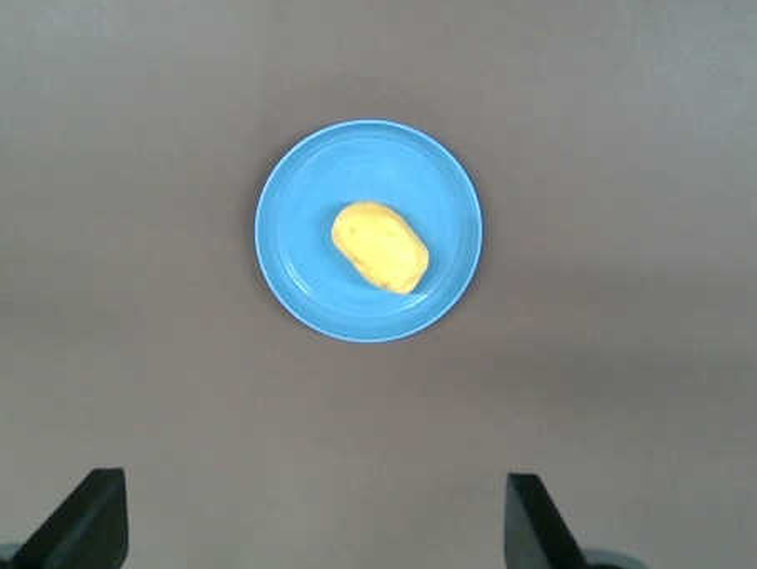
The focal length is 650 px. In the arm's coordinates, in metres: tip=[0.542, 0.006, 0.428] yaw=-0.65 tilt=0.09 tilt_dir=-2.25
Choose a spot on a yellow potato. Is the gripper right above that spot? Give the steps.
Yellow potato: at (372, 234)
Going straight down, the gripper lands at: (347, 228)
Error right in the image ≈ 0.021 m
Error up in the image ≈ -0.004 m
Image right, in the arm's axes = (cos(yaw), sin(yaw)) = (cos(-0.65), sin(-0.65)) = (0.796, -0.605)
Image up, in the arm's axes = (-sin(yaw), cos(yaw)) = (0.605, 0.796)
Move = error right · image right + error up · image up = 0.021 · (0.796, -0.605) + (-0.004) · (0.605, 0.796) = (0.014, -0.016) m
Goal = tip + move = (0.542, 0.006) + (0.014, -0.016) = (0.556, -0.010) m
Length of the move = √(0.014² + (-0.016)²) = 0.021 m
Lined up (within 0.02 m)? 0.021 ≥ 0.02, so no
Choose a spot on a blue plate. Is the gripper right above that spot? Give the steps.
Blue plate: at (384, 162)
Going straight down, the gripper lands at: (347, 228)
Error right in the image ≈ 0.033 m
Error up in the image ≈ 0.053 m
Image right, in the arm's axes = (cos(yaw), sin(yaw)) = (cos(-0.65), sin(-0.65)) = (0.796, -0.605)
Image up, in the arm's axes = (-sin(yaw), cos(yaw)) = (0.605, 0.796)
Move = error right · image right + error up · image up = 0.033 · (0.796, -0.605) + 0.053 · (0.605, 0.796) = (0.058, 0.022) m
Goal = tip + move = (0.542, 0.006) + (0.058, 0.022) = (0.600, 0.028) m
Length of the move = √(0.058² + 0.022²) = 0.062 m
Lined up (within 0.02 m)? 0.062 ≥ 0.02, so no
